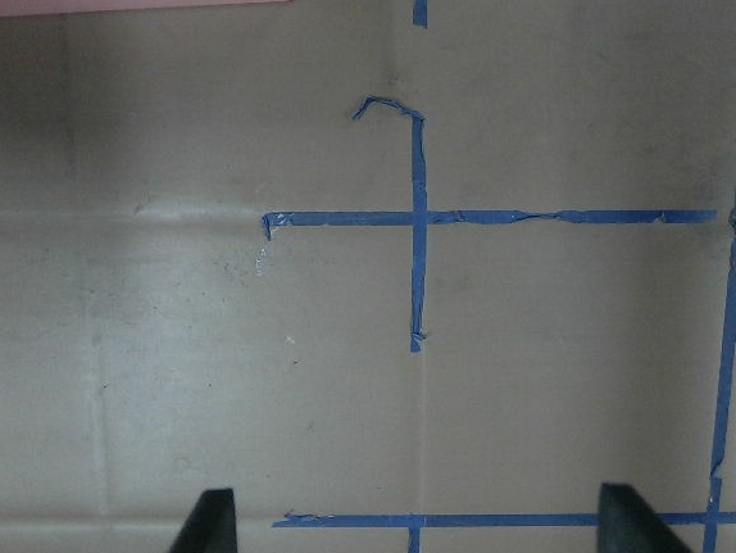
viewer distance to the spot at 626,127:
434 mm
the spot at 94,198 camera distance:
441 mm
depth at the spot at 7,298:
451 mm
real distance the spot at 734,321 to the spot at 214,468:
417 mm
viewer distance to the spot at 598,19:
424 mm
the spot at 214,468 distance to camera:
469 mm
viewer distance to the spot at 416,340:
455 mm
